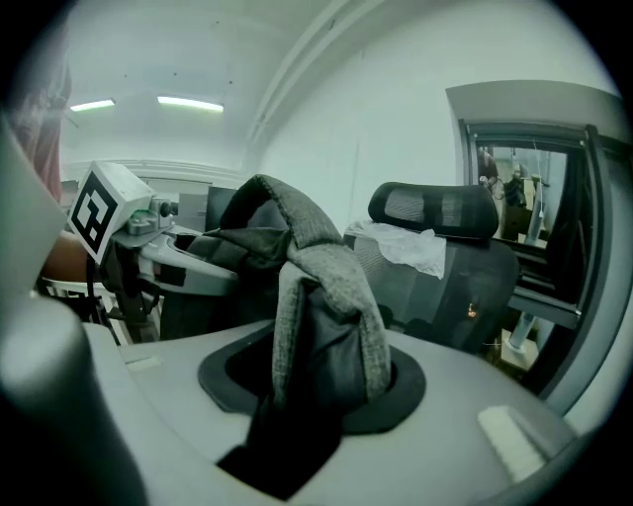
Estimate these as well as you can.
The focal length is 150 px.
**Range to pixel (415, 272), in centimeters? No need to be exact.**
about 35 centimeters

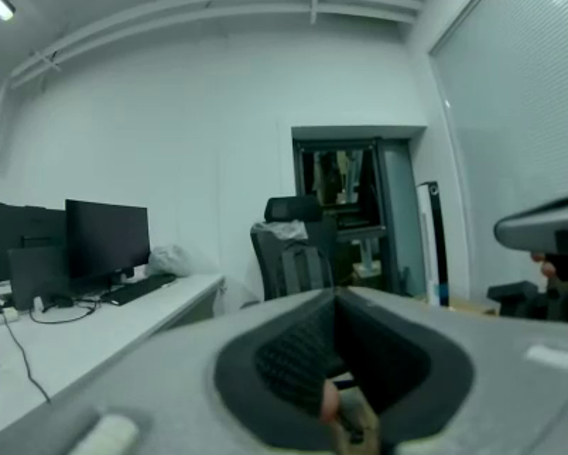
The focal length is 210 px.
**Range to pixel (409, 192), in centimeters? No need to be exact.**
about 175 centimeters

